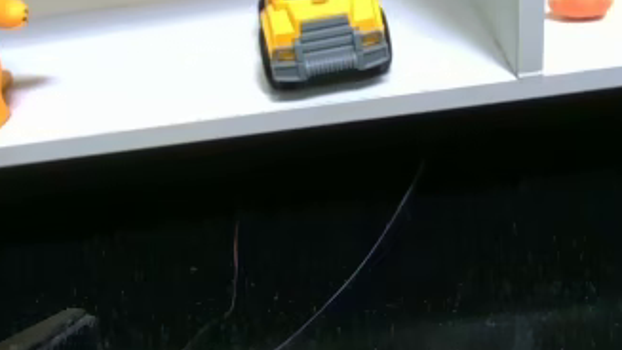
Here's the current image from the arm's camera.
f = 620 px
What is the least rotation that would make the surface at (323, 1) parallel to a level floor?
25 degrees

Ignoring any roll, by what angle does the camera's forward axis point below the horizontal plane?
35 degrees

